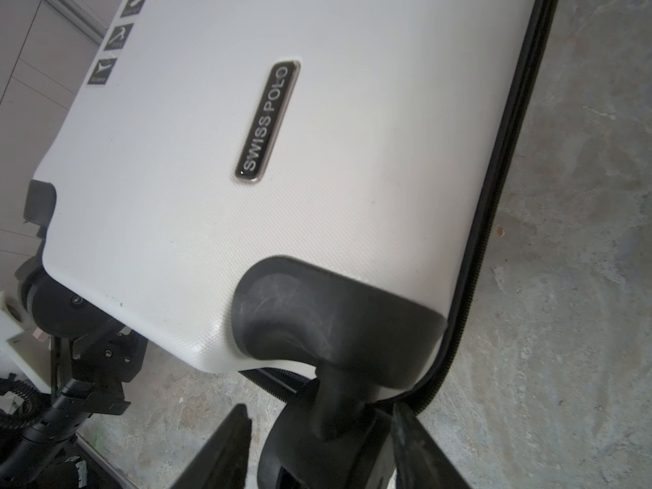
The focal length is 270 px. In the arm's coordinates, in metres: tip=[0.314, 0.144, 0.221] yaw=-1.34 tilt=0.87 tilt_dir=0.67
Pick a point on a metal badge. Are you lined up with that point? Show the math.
Metal badge: pixel (259, 143)
Where the gripper would land if it went straight down: (310, 421)
Offset right in the image: about -0.020 m
Offset up in the image: about 0.105 m
Image right, in the arm's axes = (cos(yaw), sin(yaw)) = (cos(-1.34), sin(-1.34)) = (0.229, -0.973)
Image up, in the arm's axes = (-sin(yaw), cos(yaw)) = (0.973, 0.229)
Move = offset right * image right + offset up * image up = -0.020 * (0.229, -0.973) + 0.105 * (0.973, 0.229) = (0.098, 0.044) m
Goal = tip + move = (0.314, 0.144) + (0.098, 0.044) = (0.412, 0.188) m
Distance to move = sqrt(0.098^2 + 0.044^2) = 0.107 m
Lined up (within 0.02 m)? 0.107 >= 0.02, so no
